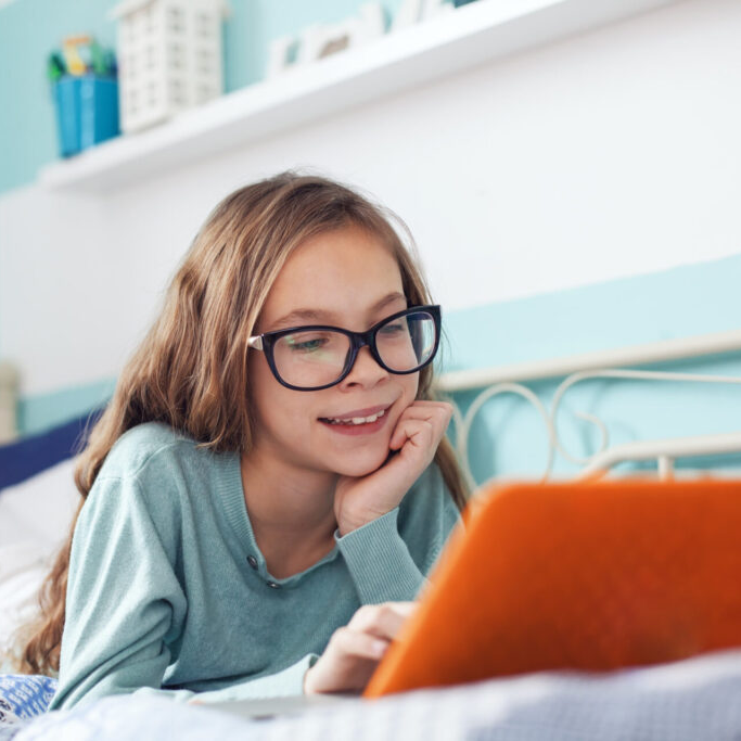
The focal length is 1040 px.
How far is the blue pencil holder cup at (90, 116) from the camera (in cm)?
208.6
